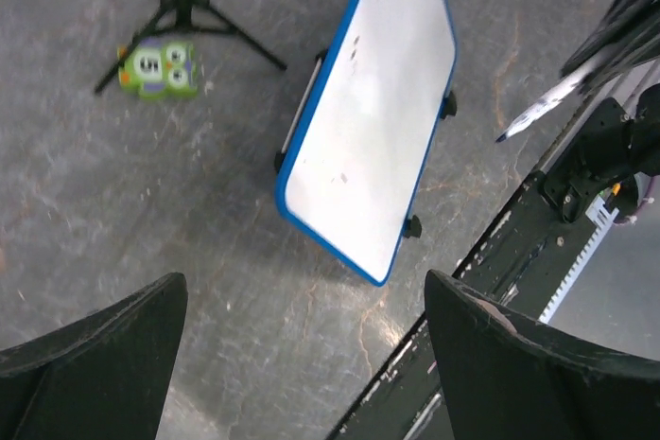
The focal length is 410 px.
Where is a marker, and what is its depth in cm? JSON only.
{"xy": [571, 82], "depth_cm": 23.5}
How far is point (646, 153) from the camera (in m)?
0.445
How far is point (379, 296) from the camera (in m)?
0.438
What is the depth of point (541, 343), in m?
0.081
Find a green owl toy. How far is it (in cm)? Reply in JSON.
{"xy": [159, 70], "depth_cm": 38.3}
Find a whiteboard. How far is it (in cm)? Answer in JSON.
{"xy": [356, 153], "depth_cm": 32.2}
